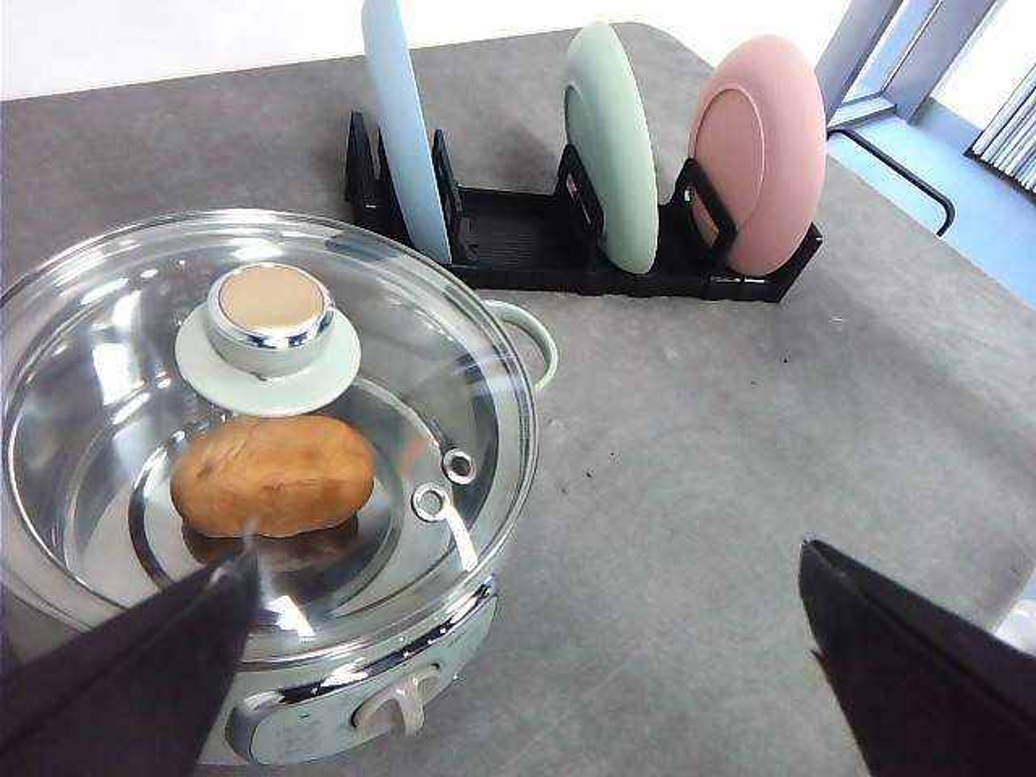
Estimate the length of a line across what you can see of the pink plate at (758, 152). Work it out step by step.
Actual span ≈ 19.6 cm
Opposite edges: (758, 38), (758, 275)
Span in the image = 275 - 38 = 237 px
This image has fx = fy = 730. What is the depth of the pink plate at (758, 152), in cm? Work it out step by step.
Distance from the camera = focal length · actual span / span in the image = 730 · 19.6 / 237 = 60.4 cm
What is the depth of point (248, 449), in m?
0.353
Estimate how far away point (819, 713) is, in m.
0.452
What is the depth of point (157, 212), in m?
0.576
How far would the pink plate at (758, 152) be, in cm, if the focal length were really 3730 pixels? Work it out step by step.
Distance from the camera = focal length · actual span / span in the image = 3730 · 19.6 / 237 = 308.5 cm
